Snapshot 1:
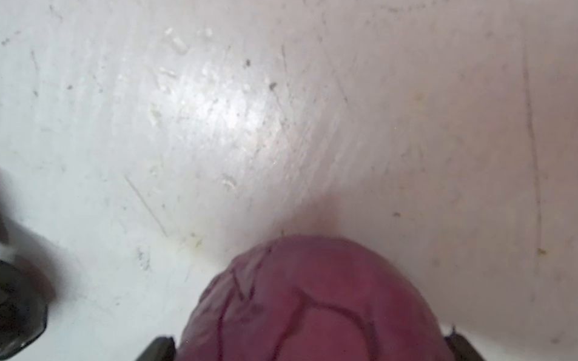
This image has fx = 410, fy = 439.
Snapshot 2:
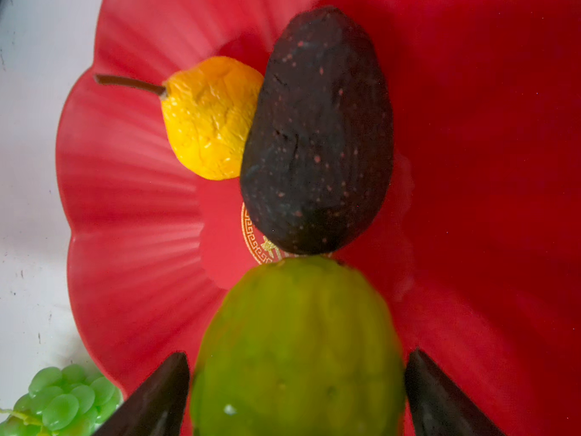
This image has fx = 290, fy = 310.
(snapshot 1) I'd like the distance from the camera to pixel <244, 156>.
0.107 m

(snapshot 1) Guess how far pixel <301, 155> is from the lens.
0.102 m

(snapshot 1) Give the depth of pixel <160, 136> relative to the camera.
0.112 m

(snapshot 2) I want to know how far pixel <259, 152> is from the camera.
0.100 m

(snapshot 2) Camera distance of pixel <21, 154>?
0.283 m

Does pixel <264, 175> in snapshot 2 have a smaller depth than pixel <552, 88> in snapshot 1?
nope

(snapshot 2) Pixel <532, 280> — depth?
0.088 m

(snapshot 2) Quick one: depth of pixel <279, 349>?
0.077 m

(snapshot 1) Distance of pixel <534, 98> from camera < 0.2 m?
yep

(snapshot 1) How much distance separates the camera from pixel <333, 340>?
0.071 m

